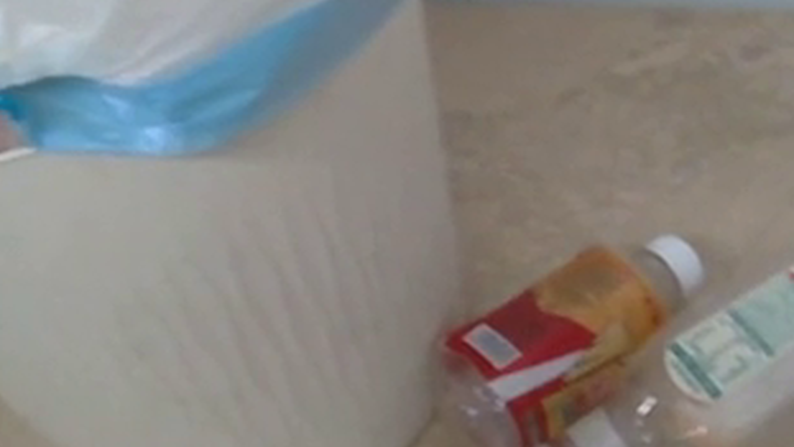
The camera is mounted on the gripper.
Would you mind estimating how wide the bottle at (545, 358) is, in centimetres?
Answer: 5.6
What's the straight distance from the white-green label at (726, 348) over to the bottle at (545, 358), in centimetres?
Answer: 7.2
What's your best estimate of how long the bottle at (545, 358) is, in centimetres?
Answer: 13.6
